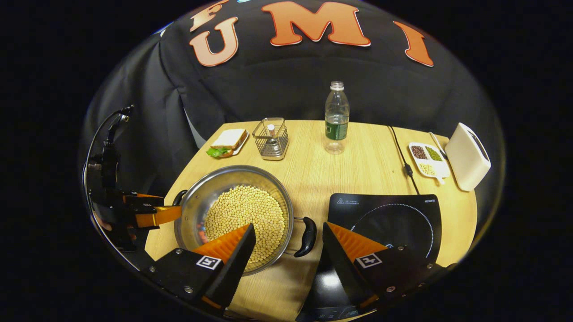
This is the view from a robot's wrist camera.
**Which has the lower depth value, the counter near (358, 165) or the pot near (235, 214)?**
Should be the pot.

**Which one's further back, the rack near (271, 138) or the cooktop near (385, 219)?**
The rack lies farther out.

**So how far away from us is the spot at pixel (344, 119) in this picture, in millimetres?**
Estimated at 308 mm.

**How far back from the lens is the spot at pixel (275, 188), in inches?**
Roughly 10.3 in.

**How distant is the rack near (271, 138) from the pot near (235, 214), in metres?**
0.228 m

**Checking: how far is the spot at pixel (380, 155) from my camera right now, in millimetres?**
I'd say 353 mm.

